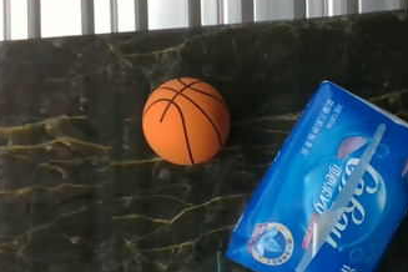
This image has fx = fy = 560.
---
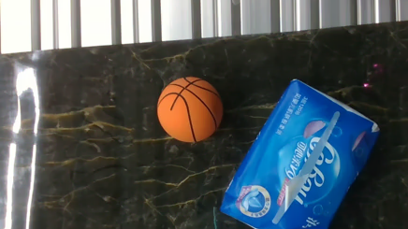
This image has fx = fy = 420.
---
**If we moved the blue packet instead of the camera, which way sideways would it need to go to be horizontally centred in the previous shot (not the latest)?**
left

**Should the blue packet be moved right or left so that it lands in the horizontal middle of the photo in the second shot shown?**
left

